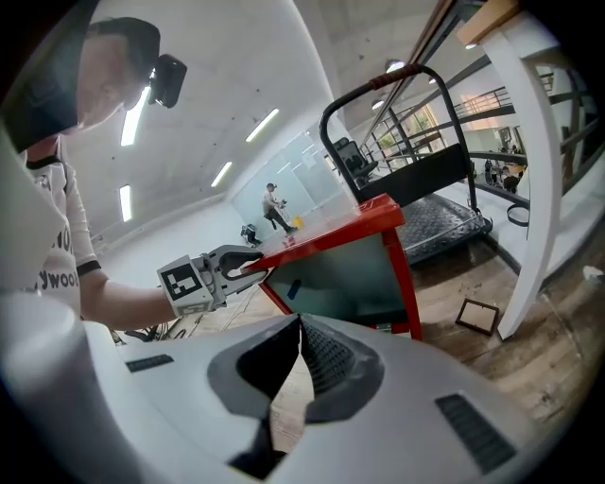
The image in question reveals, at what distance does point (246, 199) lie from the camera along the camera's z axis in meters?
5.43

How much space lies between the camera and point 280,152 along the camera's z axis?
4349 mm

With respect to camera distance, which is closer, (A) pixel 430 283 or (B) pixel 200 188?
(A) pixel 430 283

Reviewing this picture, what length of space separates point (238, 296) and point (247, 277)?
2.13 metres

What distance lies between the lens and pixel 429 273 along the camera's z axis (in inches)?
23.13

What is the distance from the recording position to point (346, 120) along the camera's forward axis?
501.6cm

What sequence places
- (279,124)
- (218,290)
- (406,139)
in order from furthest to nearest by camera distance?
1. (279,124)
2. (406,139)
3. (218,290)

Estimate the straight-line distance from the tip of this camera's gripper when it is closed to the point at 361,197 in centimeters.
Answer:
51.3

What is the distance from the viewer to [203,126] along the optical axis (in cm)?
273.9

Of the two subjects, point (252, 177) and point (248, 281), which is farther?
point (252, 177)

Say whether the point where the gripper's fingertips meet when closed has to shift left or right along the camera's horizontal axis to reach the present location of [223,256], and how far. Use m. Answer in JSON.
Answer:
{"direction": "left", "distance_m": 0.156}

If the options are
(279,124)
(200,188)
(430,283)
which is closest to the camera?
(430,283)

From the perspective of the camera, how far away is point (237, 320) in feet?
4.75

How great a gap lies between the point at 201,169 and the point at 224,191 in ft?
4.35

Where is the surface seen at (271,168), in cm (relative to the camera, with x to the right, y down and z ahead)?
(-108.5, -267.8, 465.7)

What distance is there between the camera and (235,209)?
575.1 cm

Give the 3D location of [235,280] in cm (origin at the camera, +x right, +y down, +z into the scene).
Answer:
(-13.1, 7.1, 26.2)

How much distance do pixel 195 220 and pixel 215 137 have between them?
117.05 inches

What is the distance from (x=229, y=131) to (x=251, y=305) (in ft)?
16.73

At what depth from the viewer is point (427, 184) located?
0.42m

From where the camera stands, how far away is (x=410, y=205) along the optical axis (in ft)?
2.78

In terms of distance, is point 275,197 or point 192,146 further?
point 275,197

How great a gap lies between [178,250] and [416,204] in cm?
566.7

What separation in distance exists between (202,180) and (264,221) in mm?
3083

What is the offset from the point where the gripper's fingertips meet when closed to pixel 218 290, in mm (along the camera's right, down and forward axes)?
(-149, 33, 131)

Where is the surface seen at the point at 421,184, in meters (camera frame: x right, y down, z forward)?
(0.449, -0.225, 0.426)

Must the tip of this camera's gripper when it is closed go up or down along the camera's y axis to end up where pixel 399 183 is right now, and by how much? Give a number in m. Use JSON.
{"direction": "up", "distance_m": 0.278}
